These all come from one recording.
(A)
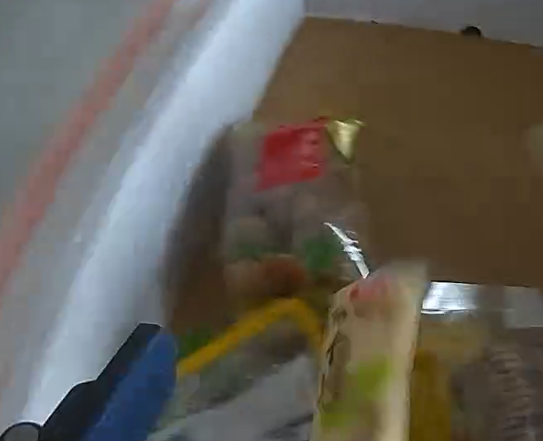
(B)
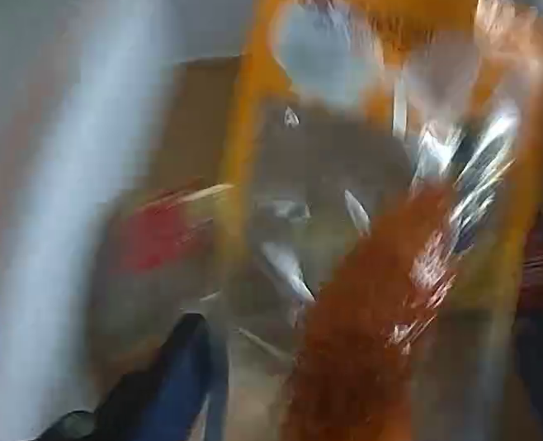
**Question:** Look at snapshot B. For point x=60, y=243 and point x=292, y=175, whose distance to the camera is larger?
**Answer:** point x=60, y=243

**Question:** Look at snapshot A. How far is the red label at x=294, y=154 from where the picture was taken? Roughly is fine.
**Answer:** roughly 10 in

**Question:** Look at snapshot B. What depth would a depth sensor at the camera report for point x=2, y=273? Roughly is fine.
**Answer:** roughly 8 in

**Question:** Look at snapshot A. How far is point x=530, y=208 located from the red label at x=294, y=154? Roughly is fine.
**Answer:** roughly 6 in

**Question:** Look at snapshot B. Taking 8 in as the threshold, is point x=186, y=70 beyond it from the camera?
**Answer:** yes

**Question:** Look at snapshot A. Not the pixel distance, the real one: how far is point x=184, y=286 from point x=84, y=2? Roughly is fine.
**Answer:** roughly 66 in

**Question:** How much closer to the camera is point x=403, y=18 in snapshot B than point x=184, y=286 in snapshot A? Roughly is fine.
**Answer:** 6 in

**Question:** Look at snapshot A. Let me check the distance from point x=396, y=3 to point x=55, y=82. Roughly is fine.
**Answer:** roughly 50 in

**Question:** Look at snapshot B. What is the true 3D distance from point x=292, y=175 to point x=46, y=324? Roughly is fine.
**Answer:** roughly 7 in

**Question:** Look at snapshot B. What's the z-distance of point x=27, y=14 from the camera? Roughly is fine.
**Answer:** roughly 63 in

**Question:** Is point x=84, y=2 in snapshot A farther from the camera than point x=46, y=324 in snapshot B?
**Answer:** yes

